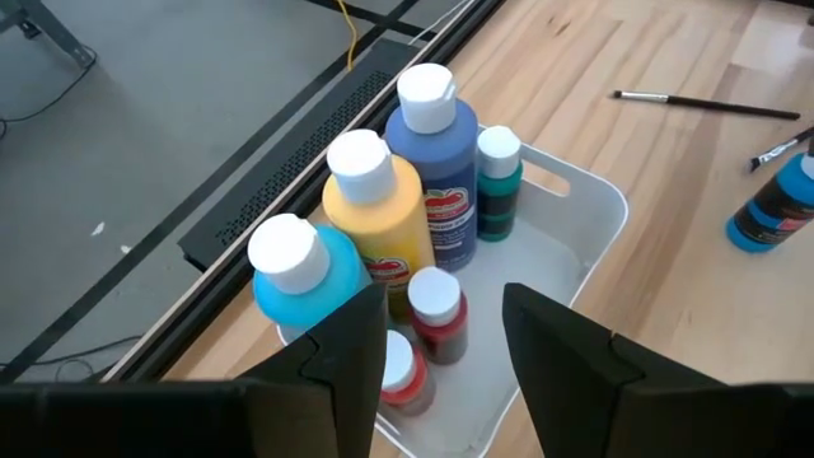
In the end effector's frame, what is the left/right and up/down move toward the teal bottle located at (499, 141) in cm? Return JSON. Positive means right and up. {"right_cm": 4.4, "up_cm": 2.1}
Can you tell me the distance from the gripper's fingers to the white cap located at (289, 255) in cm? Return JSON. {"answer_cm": 7.4}
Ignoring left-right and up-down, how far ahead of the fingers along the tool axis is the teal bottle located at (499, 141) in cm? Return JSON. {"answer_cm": 16.3}
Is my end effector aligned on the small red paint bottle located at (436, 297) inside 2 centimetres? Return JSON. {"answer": false}
